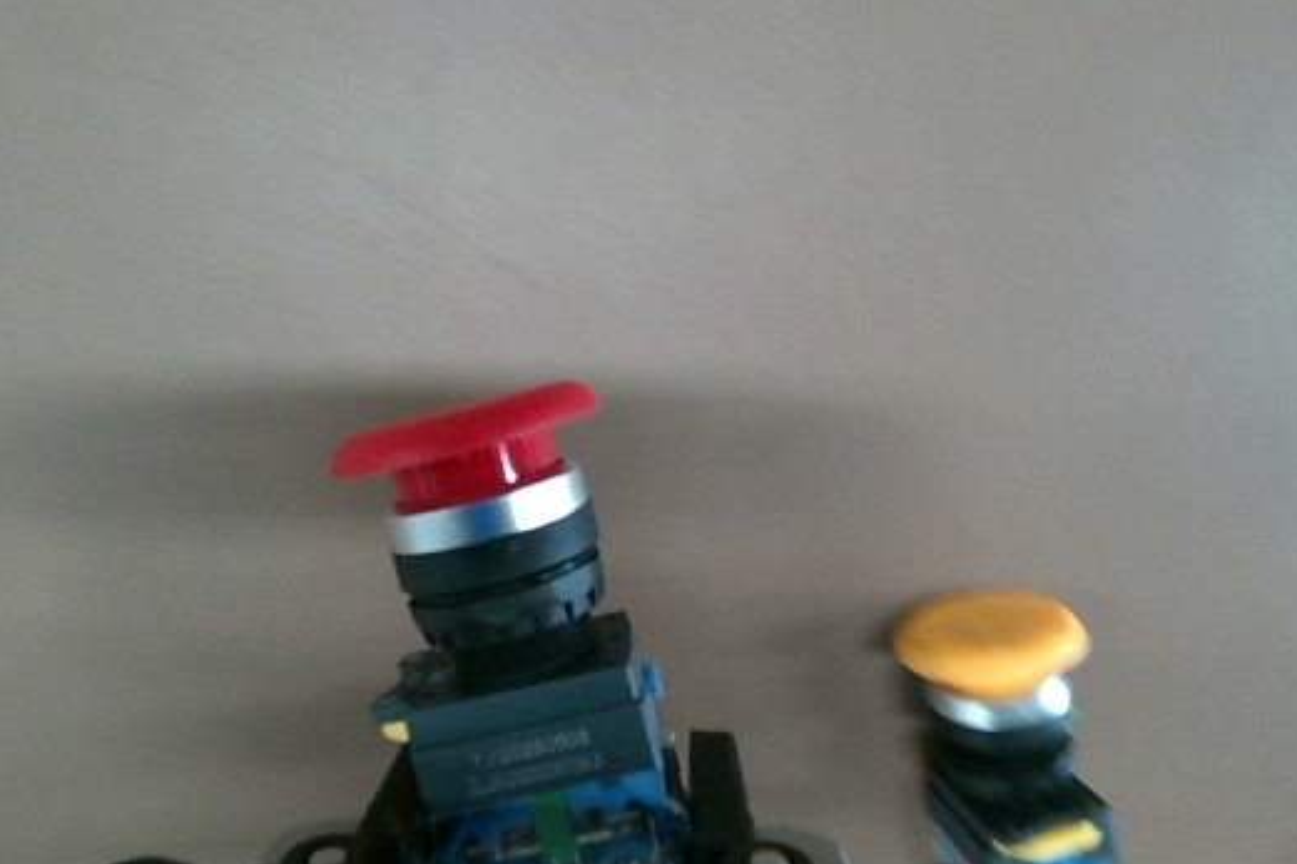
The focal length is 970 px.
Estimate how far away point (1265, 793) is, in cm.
24.9
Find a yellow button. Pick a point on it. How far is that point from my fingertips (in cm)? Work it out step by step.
Where the fingertips would meet: pixel (577, 788), depth ~ 16.4 cm
Yellow button: pixel (987, 646), depth ~ 20.4 cm
Forward = object depth - fingertip depth = 20.4 - 16.4 = 4.0 cm
Right of the fingertips ~ 8.4 cm
Down from the fingertips ~ -1.5 cm
Distance = sqrt(forward**2 + right**2 + down**2) = sqrt(4.0**2 + 8.4**2 + (-1.5)**2) = 9.4 cm
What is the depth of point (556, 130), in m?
0.198
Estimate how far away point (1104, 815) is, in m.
0.202
